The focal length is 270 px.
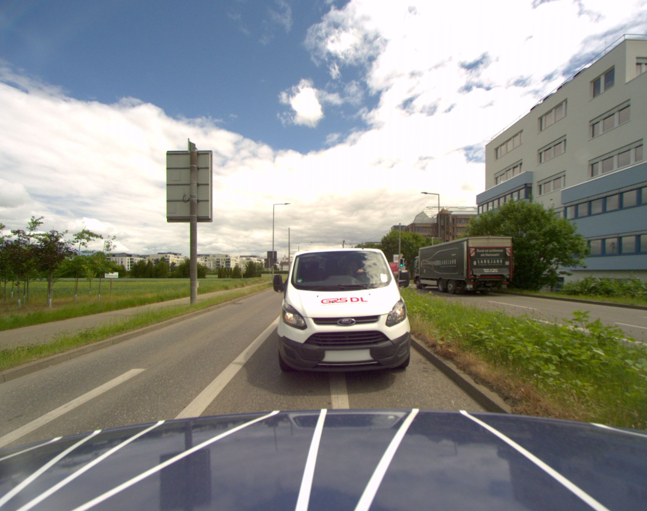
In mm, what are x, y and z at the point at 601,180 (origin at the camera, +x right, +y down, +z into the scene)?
(23966, -6397, 23690)

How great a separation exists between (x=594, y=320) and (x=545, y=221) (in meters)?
9.46

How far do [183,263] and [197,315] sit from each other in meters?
69.5

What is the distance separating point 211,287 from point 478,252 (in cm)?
2788

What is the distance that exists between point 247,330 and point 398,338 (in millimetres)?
5675

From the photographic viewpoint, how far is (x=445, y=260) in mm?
18134

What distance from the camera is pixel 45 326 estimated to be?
11.6 metres

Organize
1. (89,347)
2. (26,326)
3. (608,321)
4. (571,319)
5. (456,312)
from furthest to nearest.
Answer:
(26,326)
(571,319)
(608,321)
(456,312)
(89,347)

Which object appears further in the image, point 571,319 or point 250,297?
point 250,297

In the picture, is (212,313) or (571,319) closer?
(571,319)

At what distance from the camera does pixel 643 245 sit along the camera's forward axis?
2206 centimetres

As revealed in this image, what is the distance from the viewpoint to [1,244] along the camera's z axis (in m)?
19.9

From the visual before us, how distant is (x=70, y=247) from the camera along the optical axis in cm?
1757

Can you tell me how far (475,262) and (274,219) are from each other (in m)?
25.0

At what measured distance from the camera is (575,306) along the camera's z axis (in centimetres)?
1152

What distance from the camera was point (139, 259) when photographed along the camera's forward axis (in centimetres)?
7078

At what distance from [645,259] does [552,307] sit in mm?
16776

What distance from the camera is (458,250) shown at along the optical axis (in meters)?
16.5

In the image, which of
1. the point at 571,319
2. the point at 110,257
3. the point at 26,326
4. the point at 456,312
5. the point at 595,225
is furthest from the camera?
the point at 595,225

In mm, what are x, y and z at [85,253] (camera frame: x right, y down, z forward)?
(-17264, -85, 19752)

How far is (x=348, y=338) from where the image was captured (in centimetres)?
317

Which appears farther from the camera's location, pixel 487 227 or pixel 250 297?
pixel 487 227

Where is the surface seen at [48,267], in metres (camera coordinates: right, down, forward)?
(-16.61, 0.75, 16.39)
